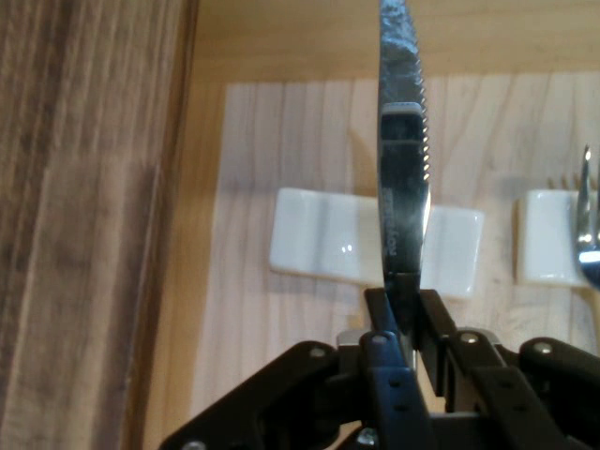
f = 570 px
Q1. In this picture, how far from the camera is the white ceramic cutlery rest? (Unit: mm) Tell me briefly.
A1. 289 mm or so.

